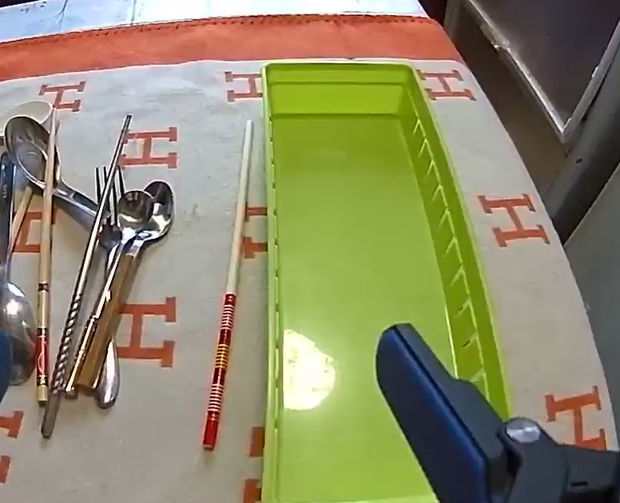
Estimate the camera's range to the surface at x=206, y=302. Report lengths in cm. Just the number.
28

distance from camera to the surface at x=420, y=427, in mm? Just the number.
95

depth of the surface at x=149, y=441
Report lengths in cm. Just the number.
24

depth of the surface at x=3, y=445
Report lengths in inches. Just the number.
9

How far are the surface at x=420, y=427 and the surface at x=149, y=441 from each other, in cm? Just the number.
19

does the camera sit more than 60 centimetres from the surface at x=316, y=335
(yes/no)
No.

